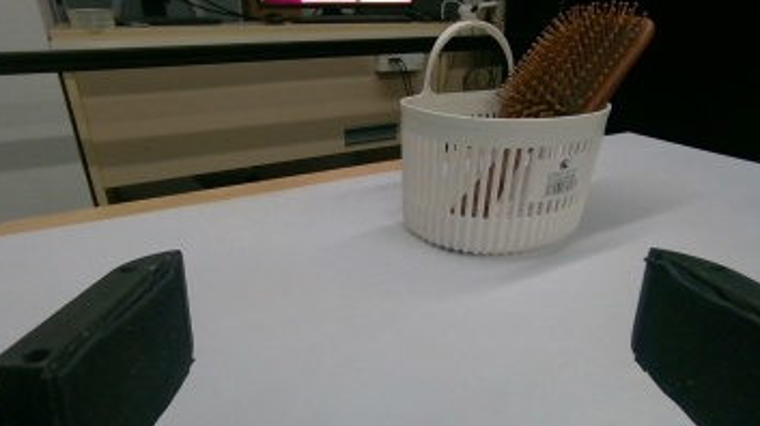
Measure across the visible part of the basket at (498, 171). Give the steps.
Real size: about 14.0 cm
Opposite edges: (401, 117), (590, 169)
Apparent size = sqrt((590 - 401)^2 + (169 - 117)^2) = 196 px
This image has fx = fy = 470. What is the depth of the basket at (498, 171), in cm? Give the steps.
Distance = focal length * real size / apparent size = 470 * 14.0 / 196 = 33.6 cm
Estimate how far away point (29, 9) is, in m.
1.070
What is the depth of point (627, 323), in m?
0.270
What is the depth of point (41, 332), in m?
0.062
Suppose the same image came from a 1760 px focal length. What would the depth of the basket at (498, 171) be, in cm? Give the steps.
Distance = focal length * real size / apparent size = 1760 * 14.0 / 196 = 125.7 cm
